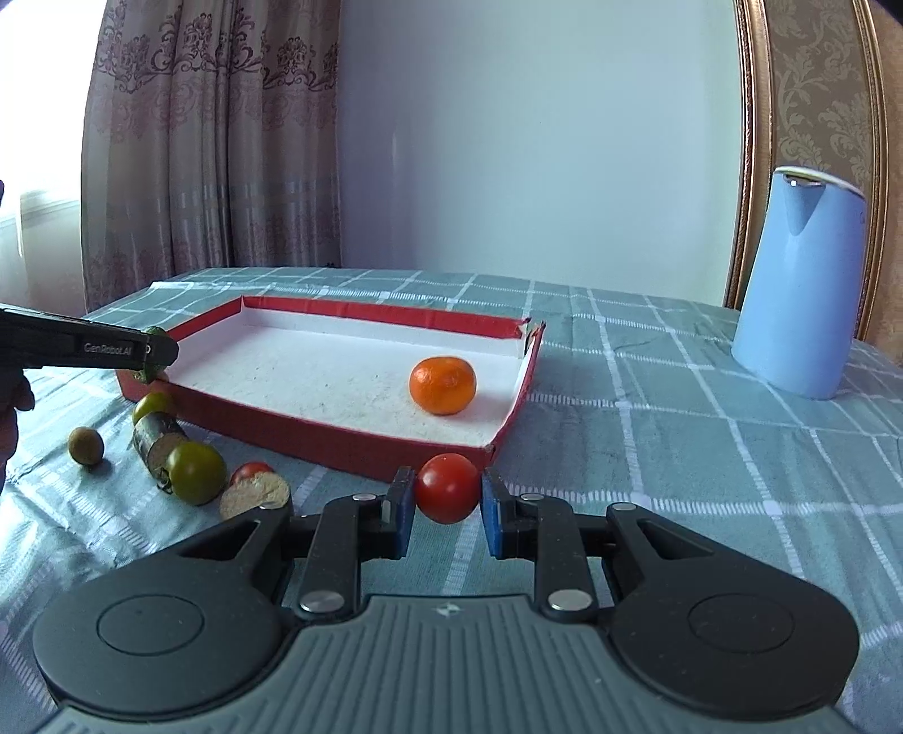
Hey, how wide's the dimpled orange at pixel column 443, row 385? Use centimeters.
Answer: Close to 4.5cm.
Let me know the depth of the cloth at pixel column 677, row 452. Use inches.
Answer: It's roughly 9.7in from the lens.
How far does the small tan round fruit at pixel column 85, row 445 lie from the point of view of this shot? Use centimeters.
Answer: 20.1cm or so.
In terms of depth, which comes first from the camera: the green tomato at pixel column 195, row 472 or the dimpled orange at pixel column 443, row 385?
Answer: The green tomato, I think.
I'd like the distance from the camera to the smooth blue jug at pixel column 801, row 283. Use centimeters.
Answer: Roughly 30.1cm from the viewpoint.
